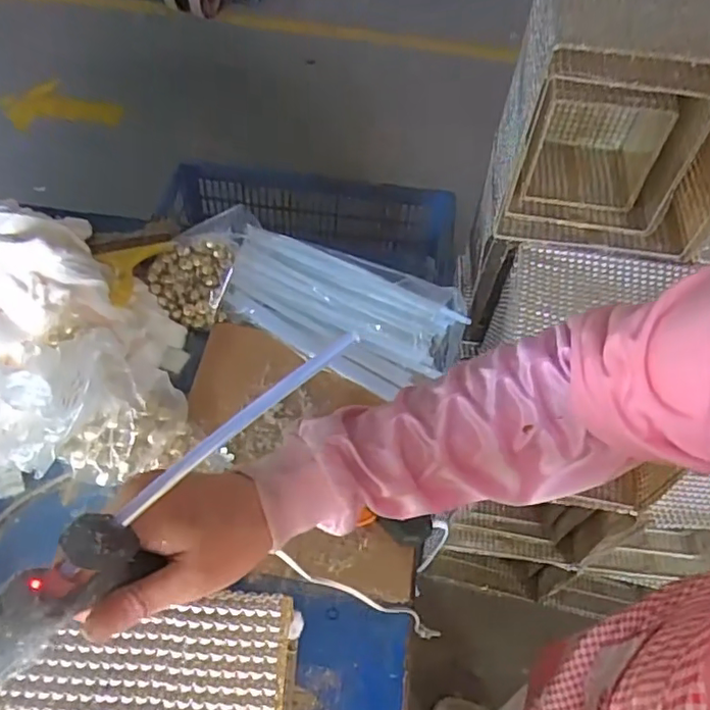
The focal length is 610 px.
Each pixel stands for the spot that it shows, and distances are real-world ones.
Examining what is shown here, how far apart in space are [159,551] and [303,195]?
1433 millimetres

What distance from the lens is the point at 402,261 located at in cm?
98.1

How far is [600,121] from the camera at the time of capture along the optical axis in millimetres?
1175

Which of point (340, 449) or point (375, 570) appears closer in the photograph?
point (340, 449)

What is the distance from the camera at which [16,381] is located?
52.5 centimetres

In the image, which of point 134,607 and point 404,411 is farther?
point 404,411

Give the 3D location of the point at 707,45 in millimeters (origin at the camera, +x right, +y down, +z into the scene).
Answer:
(447, -390, 834)

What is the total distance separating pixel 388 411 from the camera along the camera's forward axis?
37.1 centimetres

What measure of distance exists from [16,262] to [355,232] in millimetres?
1126

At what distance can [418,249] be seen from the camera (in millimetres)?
1814

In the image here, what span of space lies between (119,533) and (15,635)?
6.4 cm

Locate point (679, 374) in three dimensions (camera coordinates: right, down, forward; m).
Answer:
(0.172, 0.011, 0.329)

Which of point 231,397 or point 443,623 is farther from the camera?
point 443,623

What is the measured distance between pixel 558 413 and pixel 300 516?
0.574 feet

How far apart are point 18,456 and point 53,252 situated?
0.28 meters

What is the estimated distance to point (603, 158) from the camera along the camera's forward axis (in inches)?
46.36

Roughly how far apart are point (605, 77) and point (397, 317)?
1.368 feet

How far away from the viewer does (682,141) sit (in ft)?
3.12

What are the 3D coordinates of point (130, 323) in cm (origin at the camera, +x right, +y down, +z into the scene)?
(-29.1, -3.9, 78.1)

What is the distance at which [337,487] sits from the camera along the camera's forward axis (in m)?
0.34

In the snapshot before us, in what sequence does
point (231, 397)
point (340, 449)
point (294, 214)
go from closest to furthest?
point (340, 449), point (231, 397), point (294, 214)

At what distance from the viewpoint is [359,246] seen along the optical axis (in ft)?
5.81

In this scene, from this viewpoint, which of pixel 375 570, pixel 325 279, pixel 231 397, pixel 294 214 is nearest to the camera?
pixel 375 570
